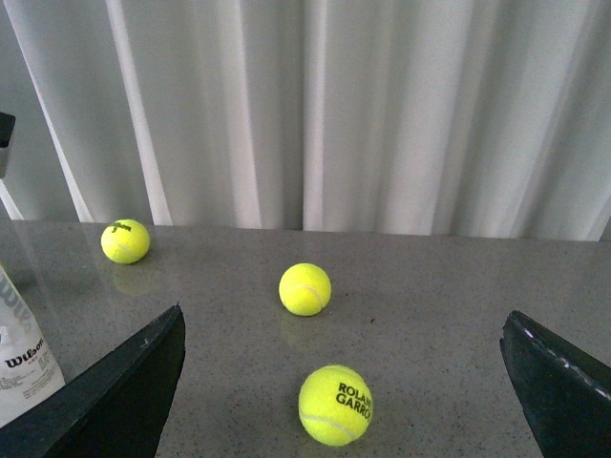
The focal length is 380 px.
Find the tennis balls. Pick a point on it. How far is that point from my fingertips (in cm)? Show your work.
Where the fingertips would meet: pixel (335, 318), depth: about 10.0 cm
Tennis balls: pixel (305, 289), depth: about 47.0 cm
Ahead = object depth - fingertip depth = 47.0 - 10.0 = 37.0 cm
Right of the fingertips: about -0.8 cm
Down from the fingertips: about 4.7 cm
Total distance = sqrt(ahead^2 + right^2 + down^2) = sqrt(37.0^2 + (-0.8)^2 + 4.7^2) = 37.3 cm
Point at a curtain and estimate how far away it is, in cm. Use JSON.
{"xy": [383, 115], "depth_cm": 61.8}
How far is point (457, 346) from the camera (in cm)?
46.0
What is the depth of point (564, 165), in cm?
65.1
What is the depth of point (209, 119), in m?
0.630
